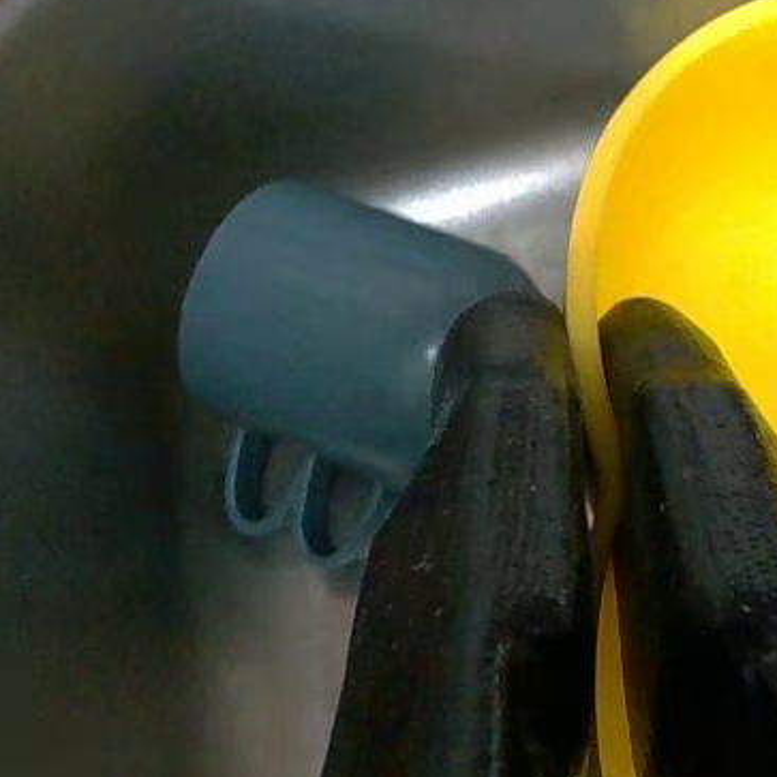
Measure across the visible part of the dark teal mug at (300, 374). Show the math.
Physical size ≈ 10.0 cm
Opposite edges: (223, 490), (406, 218)
Apparent size = sqrt((406 - 223)^2 + (490 - 218)^2) = 328 px
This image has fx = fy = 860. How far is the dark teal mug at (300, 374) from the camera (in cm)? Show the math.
Distance = focal length * physical size / apparent size = 860 * 10.0 / 328 = 26.2 cm
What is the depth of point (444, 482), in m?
0.067
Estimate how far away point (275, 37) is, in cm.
26.5
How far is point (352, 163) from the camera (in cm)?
31.0
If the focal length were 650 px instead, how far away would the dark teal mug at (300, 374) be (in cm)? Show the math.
Distance = focal length * physical size / apparent size = 650 * 10.0 / 328 = 19.8 cm
